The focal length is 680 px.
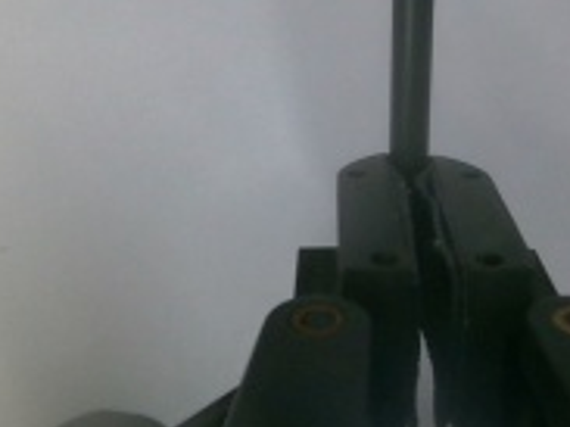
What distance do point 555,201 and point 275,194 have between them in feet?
0.190

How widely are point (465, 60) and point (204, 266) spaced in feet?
0.230

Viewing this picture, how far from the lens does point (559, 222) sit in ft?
0.440

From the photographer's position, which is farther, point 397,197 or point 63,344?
point 63,344

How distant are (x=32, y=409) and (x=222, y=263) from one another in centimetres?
4.8

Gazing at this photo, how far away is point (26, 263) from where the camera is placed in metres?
0.148

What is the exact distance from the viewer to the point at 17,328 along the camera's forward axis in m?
0.147

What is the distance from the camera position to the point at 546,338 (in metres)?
0.063

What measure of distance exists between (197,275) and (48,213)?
35 mm

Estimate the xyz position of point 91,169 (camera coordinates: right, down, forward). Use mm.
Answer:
(-41, -10, 149)

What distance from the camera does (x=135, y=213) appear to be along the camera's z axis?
0.480 feet

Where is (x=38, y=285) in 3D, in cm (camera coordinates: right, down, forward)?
(-5.1, 1.5, 14.7)

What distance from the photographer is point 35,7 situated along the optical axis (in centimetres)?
15.5

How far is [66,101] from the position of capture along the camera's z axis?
151 mm

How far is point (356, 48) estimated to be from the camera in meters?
0.144

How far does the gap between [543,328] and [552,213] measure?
7.7cm

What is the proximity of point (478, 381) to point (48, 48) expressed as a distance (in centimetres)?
12.2

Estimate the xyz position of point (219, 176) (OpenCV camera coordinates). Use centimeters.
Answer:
(-1.3, -0.8, 14.5)

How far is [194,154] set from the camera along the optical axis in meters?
0.146
